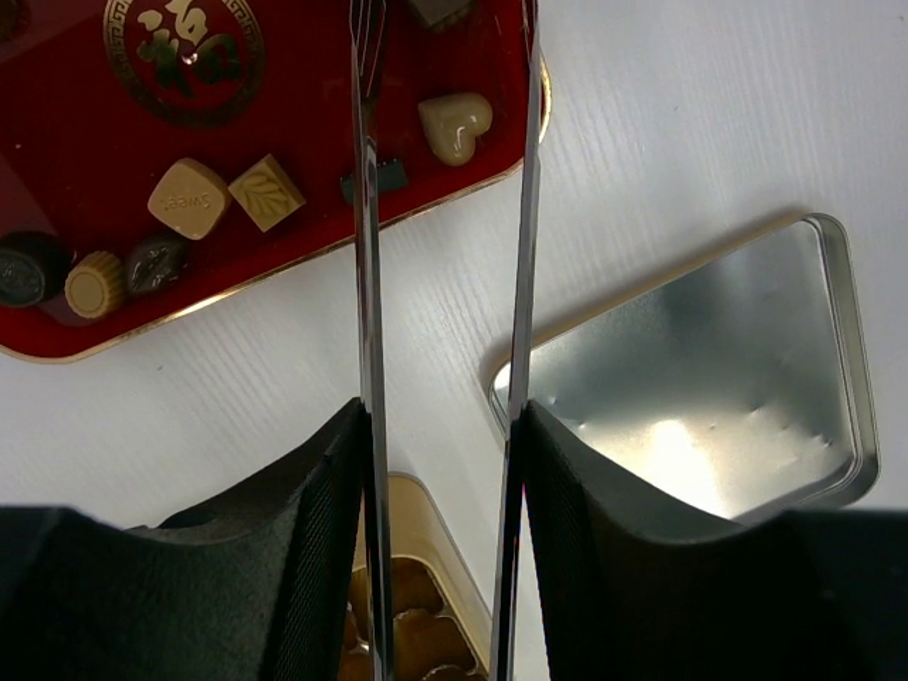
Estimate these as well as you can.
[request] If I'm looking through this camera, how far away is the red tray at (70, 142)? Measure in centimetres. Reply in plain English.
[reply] The red tray at (70, 142) sits 20.9 cm from the camera.
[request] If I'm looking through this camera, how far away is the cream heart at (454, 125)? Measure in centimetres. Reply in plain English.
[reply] The cream heart at (454, 125) sits 21.5 cm from the camera.
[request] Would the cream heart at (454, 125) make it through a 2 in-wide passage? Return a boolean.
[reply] True
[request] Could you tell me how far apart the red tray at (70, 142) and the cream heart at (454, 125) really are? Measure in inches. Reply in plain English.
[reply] A string stretched from the red tray at (70, 142) to the cream heart at (454, 125) would measure 5.8 in.
